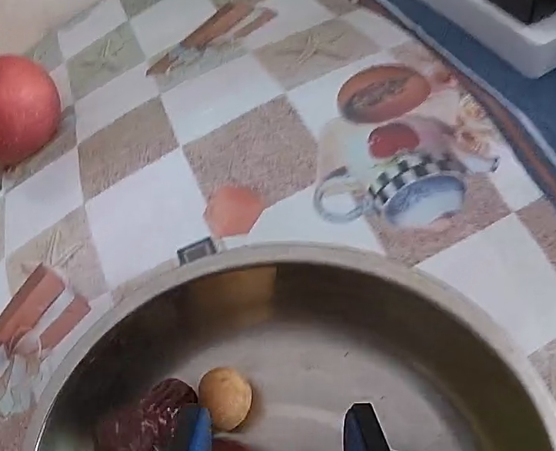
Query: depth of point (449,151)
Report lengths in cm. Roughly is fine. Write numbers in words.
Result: Twenty-three centimetres.
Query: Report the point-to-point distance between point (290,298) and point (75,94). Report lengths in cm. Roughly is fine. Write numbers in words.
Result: Twenty-seven centimetres.
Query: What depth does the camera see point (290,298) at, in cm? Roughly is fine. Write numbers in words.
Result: Twenty centimetres.
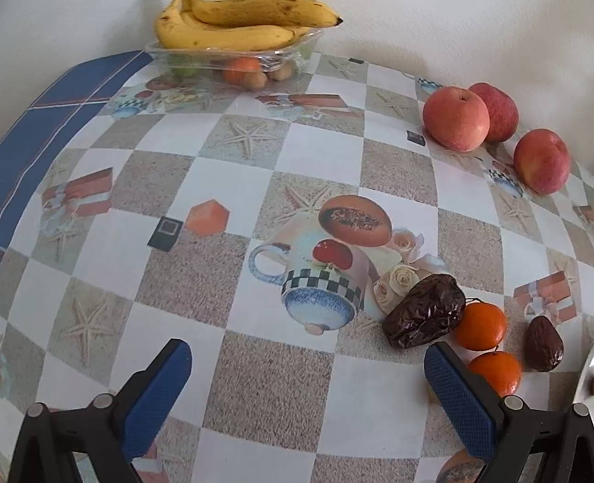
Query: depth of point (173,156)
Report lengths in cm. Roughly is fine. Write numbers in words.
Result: Twenty-two centimetres.
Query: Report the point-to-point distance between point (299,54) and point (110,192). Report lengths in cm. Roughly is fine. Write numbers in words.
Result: Twenty-three centimetres.
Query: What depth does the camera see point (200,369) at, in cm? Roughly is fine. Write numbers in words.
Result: Fifteen centimetres.
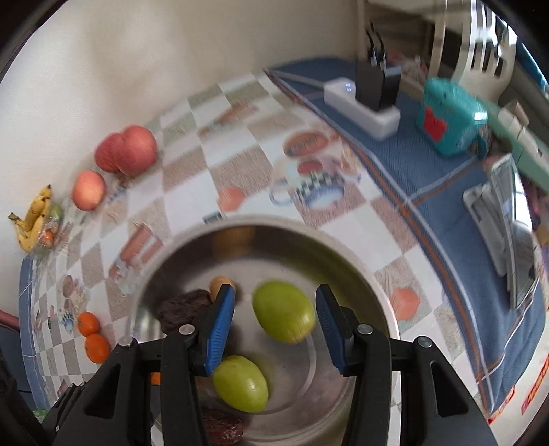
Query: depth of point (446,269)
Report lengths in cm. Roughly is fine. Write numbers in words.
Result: Fifteen centimetres.
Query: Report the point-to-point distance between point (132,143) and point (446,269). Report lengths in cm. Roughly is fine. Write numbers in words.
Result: Forty-two centimetres.
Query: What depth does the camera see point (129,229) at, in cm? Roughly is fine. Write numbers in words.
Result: Twenty-three centimetres.
